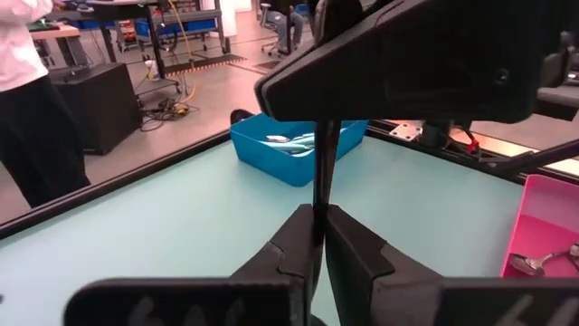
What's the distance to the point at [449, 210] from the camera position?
About 46.2cm.

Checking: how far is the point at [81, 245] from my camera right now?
Around 40.5cm.

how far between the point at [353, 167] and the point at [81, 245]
roughly 45.5cm

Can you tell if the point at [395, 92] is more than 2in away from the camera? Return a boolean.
true

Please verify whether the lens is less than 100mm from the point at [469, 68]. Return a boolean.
true

